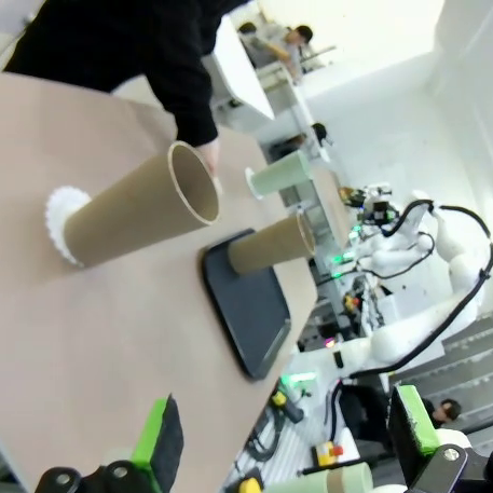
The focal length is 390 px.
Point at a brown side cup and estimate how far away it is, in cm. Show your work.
Position in the image: (139, 221)
Endpoints: (126, 174), (150, 245)
Size in the image = √((150 - 126)² + (245 - 174)²) = 75 px
Actual size ≈ 7.4 cm
Distance = focal length × actual size / size in the image = 390 × 7.4 / 75 = 38.5 cm
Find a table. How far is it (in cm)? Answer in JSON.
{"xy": [19, 324], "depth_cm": 31.0}
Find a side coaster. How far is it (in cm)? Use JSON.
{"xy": [63, 215], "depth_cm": 40.2}
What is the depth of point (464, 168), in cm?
491.4
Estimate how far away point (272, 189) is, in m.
1.075
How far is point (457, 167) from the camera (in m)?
4.927
